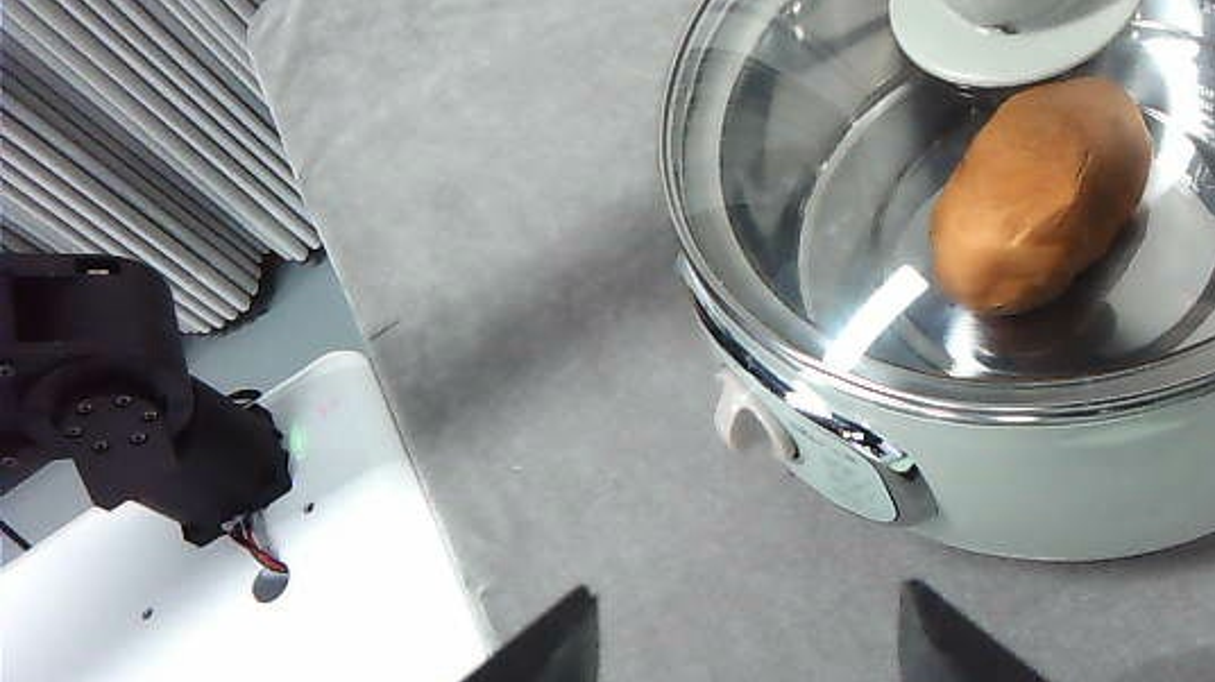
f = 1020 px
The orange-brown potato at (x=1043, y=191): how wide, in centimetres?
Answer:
6.1 centimetres.
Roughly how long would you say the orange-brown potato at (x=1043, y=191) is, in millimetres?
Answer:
91 millimetres.
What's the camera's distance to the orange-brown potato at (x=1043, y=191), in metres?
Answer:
0.334 metres.
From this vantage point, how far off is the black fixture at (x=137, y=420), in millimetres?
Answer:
415 millimetres.
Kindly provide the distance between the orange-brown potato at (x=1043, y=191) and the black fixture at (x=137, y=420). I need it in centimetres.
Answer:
36.0 centimetres.
